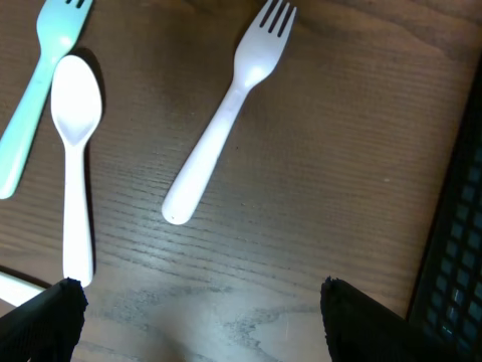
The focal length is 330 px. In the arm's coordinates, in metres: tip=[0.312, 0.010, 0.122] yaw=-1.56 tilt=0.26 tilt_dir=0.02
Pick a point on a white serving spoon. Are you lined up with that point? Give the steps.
White serving spoon: pixel (77, 109)
Going straight down, the gripper lands at: (198, 194)
Gap right in the picture ~ -0.077 m
Gap up in the picture ~ 0.056 m
Picture right, in the arm's axes = (cos(yaw), sin(yaw)) = (cos(-1.56), sin(-1.56)) = (0.011, -1.000)
Picture up, in the arm's axes = (-sin(yaw), cos(yaw)) = (1.000, 0.011)
Move = gap right * picture right + gap up * picture up = -0.077 * (0.011, -1.000) + 0.056 * (1.000, 0.011) = (0.055, 0.078) m
Goal = tip + move = (0.312, 0.010) + (0.055, 0.078) = (0.367, 0.088) m
Length of the move = sqrt(0.055**2 + 0.078**2) = 0.095 m
Lined up (within 0.02 m)? 0.095 >= 0.02, so no
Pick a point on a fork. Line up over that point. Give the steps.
Fork: pixel (262, 44)
Going straight down, the gripper lands at: (198, 194)
Gap right in the picture ~ 0.037 m
Gap up in the picture ~ 0.095 m
Picture right, in the arm's axes = (cos(yaw), sin(yaw)) = (cos(-1.56), sin(-1.56)) = (0.011, -1.000)
Picture up, in the arm's axes = (-sin(yaw), cos(yaw)) = (1.000, 0.011)
Move = gap right * picture right + gap up * picture up = 0.037 * (0.011, -1.000) + 0.095 * (1.000, 0.011) = (0.095, -0.036) m
Goal = tip + move = (0.312, 0.010) + (0.095, -0.036) = (0.407, -0.026) m
Length of the move = sqrt(0.095**2 + (-0.036)**2) = 0.102 m
Already lined up (within 0.02 m)? 0.102 >= 0.02, so no
